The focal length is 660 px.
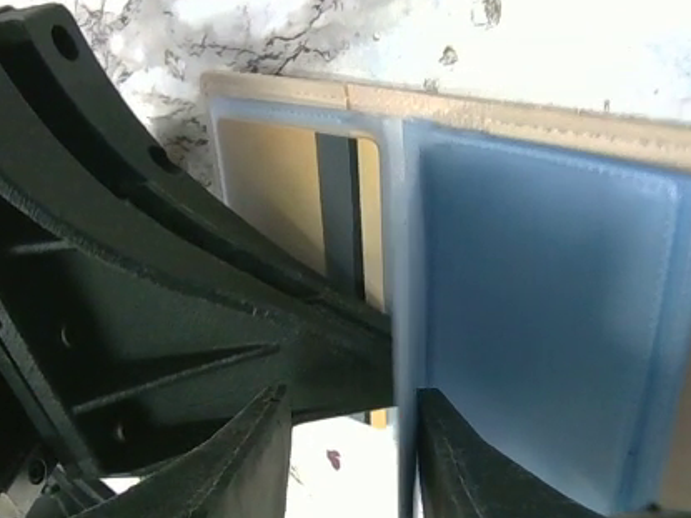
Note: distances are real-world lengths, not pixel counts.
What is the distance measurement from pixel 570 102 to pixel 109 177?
0.321 feet

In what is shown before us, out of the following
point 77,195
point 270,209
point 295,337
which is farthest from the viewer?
point 270,209

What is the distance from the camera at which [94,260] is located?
0.14 m

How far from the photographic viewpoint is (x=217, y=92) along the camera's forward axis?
20.5 centimetres

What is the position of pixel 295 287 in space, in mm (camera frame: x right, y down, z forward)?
(-12, 7, 158)

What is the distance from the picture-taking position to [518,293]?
139 mm

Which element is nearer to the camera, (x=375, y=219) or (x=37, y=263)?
(x=37, y=263)

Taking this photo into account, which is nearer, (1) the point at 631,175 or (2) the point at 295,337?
(1) the point at 631,175

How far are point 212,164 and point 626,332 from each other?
146 mm

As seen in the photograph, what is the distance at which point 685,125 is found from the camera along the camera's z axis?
10.6cm

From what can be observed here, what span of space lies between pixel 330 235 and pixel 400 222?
0.03m

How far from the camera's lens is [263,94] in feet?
0.62

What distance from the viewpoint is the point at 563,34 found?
11.8cm

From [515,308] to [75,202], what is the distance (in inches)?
3.65

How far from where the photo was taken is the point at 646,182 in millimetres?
111

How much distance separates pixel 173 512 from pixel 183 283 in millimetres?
65

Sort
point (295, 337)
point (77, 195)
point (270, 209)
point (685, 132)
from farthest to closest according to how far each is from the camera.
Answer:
point (270, 209) > point (295, 337) > point (77, 195) > point (685, 132)

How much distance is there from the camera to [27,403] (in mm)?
152

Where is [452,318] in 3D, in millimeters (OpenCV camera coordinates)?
(26, 15, 157)

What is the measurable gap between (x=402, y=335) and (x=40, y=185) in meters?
0.09

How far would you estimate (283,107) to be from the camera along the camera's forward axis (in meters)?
0.18

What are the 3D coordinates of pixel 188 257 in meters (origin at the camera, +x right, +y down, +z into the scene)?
(-0.033, 0.000, 0.141)

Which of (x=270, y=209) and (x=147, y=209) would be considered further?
(x=270, y=209)
